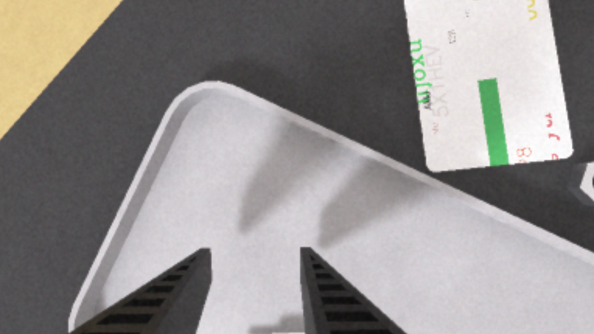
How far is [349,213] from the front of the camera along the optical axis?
0.150m

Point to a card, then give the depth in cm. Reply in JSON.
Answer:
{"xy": [485, 62], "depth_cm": 14.8}

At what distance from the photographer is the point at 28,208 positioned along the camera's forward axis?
0.173 metres

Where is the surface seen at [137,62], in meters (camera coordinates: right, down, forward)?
(-0.078, -0.051, 0.169)

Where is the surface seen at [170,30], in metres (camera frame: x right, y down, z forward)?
(-0.061, -0.066, 0.167)

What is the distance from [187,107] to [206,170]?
2.9 centimetres

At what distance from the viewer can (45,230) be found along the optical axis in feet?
0.563

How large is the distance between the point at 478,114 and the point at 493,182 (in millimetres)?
28

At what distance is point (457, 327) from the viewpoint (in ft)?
0.470

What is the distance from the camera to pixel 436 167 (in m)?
0.149

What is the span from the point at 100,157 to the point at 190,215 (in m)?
0.056

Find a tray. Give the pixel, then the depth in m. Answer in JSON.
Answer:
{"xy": [417, 266], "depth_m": 0.146}

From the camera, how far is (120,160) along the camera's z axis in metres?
0.168

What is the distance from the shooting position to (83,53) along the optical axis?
173mm

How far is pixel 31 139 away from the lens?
175mm
